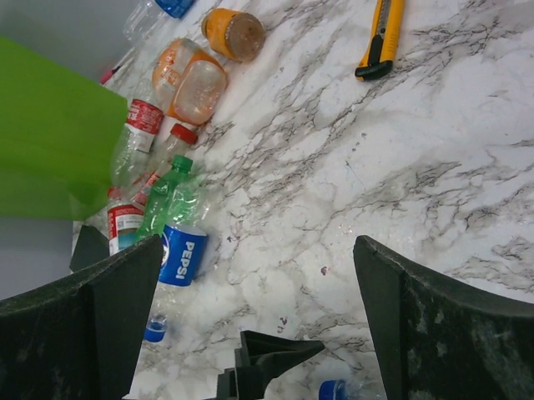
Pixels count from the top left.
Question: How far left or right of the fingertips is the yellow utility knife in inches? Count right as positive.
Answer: 5

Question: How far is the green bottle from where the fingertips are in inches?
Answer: 15

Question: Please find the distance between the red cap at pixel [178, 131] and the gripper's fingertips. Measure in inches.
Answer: 16

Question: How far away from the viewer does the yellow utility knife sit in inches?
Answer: 14

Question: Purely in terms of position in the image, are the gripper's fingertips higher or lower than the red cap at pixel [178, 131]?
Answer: lower

